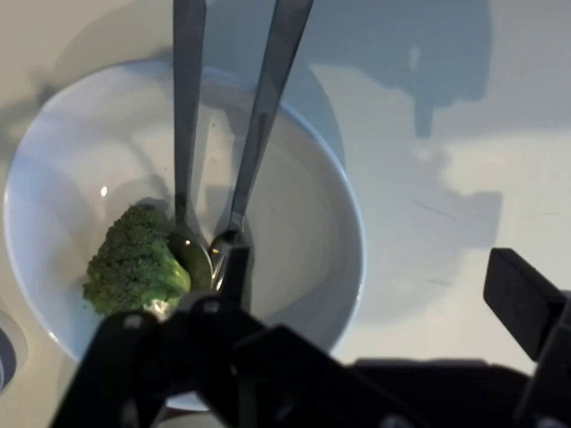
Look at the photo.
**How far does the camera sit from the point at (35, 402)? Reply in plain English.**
The point at (35, 402) has a depth from the camera of 330 millimeters.

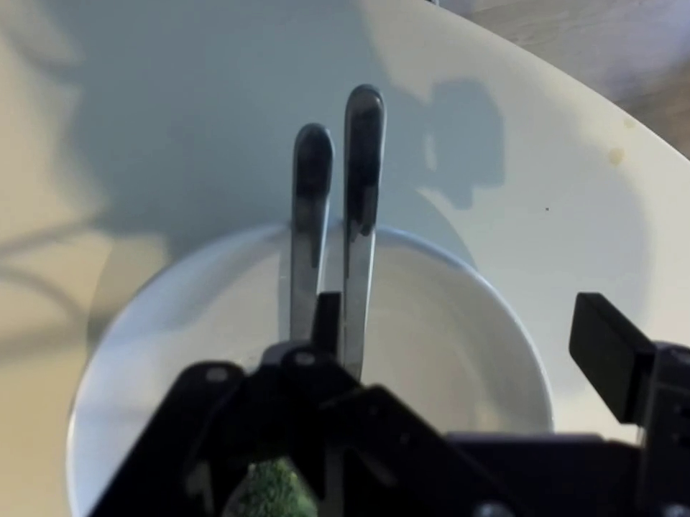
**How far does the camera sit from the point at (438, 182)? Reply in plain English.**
The point at (438, 182) has a depth from the camera of 246 millimeters.

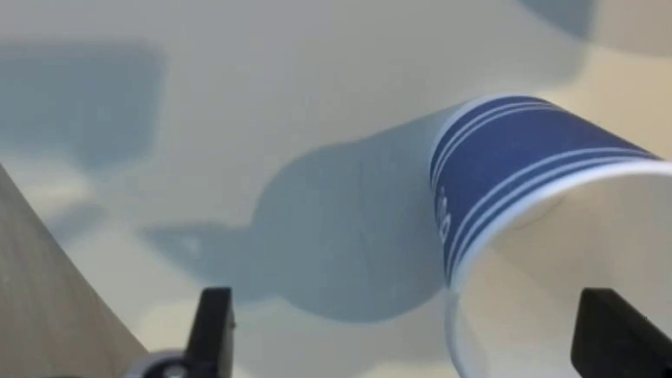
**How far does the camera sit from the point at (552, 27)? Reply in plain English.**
The point at (552, 27) has a depth from the camera of 263 millimeters.

